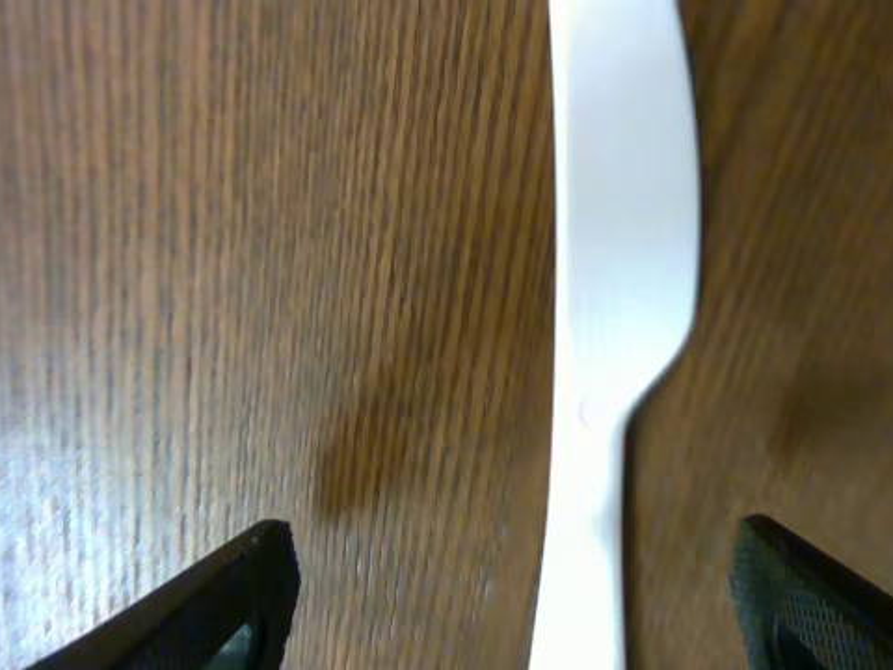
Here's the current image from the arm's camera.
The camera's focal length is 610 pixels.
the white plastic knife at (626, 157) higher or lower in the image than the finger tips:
Higher.
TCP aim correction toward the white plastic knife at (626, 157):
1.7 cm to the right; 5.6 cm up.
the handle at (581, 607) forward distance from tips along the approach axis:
1.1 cm.
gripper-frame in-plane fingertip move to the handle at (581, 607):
1.3 cm to the right; 2.6 cm down.
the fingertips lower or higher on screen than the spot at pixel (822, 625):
Higher.
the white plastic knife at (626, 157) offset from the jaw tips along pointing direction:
2.3 cm.
